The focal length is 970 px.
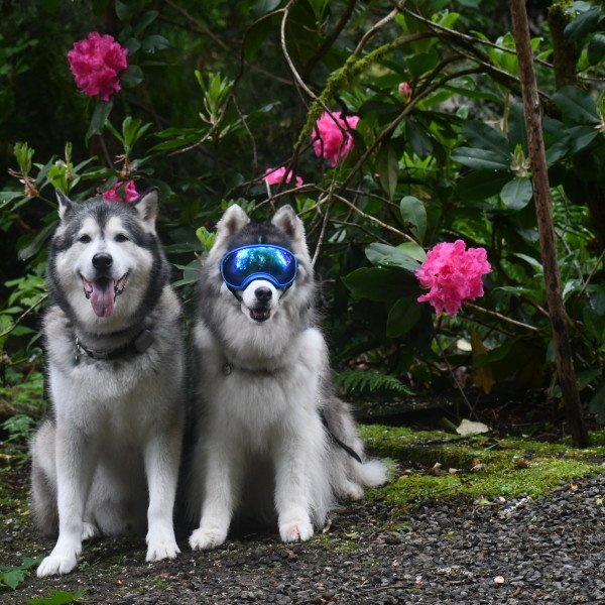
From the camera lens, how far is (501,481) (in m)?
4.44

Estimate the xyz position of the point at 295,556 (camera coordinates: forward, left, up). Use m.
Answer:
(3.90, 0.03, -1.02)

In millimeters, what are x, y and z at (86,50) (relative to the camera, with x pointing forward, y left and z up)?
(5492, 1220, 1419)

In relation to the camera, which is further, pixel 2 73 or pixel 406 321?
pixel 2 73

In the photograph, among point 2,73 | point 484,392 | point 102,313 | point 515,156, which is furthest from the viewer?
point 2,73

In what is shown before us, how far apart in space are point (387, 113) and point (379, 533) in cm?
264

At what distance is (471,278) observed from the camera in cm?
446

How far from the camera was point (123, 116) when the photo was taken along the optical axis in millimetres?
6980

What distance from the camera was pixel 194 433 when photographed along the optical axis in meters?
4.47

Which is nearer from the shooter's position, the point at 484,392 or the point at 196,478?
the point at 196,478

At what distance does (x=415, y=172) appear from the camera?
6.36 m

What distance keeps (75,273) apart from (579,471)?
93.2 inches

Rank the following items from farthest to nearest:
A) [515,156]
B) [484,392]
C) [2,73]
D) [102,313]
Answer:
[2,73] → [484,392] → [515,156] → [102,313]

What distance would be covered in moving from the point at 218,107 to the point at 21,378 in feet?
10.6

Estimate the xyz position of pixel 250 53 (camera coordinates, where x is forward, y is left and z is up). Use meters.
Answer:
(5.81, 0.31, 1.48)

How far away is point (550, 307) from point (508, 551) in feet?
4.92

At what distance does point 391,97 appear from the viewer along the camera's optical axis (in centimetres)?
570

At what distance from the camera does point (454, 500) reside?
436 centimetres

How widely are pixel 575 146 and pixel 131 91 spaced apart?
12.7 ft

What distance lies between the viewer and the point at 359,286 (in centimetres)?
485

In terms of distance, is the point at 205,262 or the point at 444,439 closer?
the point at 205,262

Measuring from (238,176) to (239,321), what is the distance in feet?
6.75

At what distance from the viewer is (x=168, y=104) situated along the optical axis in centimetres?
798
